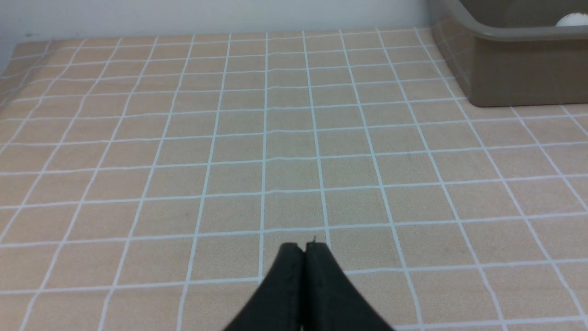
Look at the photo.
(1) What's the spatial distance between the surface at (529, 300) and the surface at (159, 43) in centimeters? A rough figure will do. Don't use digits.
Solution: Forty-four centimetres.
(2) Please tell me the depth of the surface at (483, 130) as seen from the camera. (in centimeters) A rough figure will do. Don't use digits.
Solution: Thirty-six centimetres.
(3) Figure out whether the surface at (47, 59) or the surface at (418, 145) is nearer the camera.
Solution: The surface at (418, 145).
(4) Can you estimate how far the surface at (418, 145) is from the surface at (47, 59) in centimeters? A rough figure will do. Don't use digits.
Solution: Forty-one centimetres.
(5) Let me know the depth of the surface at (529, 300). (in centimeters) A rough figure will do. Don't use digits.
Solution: Twenty-four centimetres.
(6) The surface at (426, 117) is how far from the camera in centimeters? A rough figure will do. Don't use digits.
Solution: Thirty-seven centimetres.
